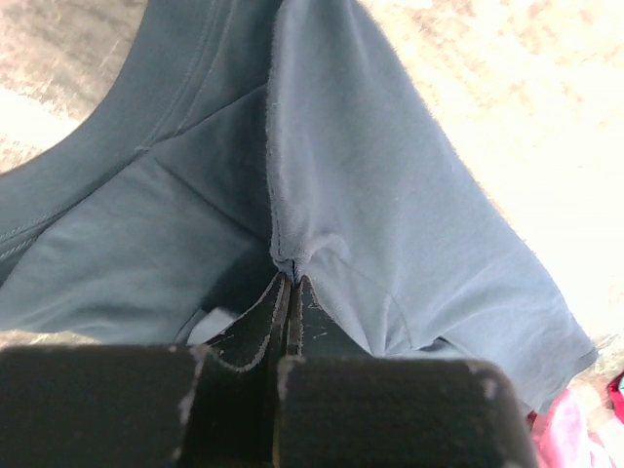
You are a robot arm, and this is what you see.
Question: From the camera's point of view, is the spot at pixel (533, 383) or the spot at pixel (357, 292) farther away?
Answer: the spot at pixel (533, 383)

Question: Please tell me the depth of the spot at pixel (461, 96) as seen from the camera.
Answer: 8.8 in

Question: Depth of the spot at pixel (191, 19) from the viewer?
Answer: 6.0 in

